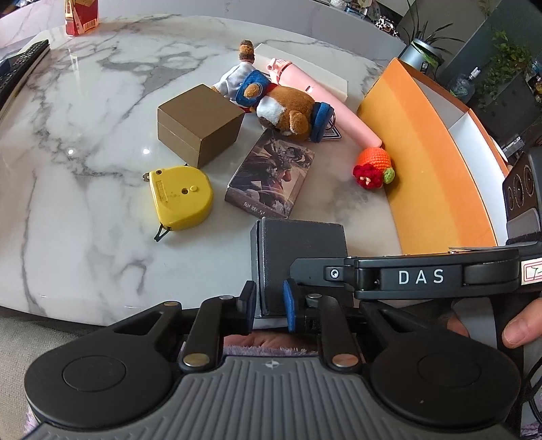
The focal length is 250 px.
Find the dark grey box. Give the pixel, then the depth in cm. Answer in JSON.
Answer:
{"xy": [302, 238], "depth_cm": 18.1}

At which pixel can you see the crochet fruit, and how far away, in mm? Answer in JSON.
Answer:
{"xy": [374, 168], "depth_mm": 256}

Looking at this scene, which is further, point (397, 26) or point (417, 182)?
point (397, 26)

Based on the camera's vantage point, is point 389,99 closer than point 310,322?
No

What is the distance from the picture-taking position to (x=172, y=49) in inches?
11.68

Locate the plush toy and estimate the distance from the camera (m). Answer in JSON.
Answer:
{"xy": [281, 107], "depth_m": 0.218}

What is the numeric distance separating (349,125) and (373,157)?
56 mm

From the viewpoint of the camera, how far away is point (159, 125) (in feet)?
0.66

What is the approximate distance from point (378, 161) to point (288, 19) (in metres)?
1.58

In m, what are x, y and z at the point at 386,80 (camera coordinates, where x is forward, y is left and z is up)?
(0.277, -0.155, 0.199)

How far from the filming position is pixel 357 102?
37.0 centimetres

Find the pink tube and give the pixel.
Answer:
(305, 91)

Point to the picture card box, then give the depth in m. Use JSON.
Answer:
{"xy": [271, 178], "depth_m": 0.214}

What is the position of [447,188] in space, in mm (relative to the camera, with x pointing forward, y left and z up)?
(198, -168, 37)

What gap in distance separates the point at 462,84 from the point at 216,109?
267.4 cm

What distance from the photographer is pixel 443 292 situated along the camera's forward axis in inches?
3.45

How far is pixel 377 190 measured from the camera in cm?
28.6

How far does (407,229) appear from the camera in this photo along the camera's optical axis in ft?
0.83

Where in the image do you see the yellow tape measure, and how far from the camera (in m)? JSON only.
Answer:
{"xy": [181, 198], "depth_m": 0.186}

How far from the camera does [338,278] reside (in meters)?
0.13

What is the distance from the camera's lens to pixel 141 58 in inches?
10.68

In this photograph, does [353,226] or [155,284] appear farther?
[353,226]

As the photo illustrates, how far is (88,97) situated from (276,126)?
9.29 inches
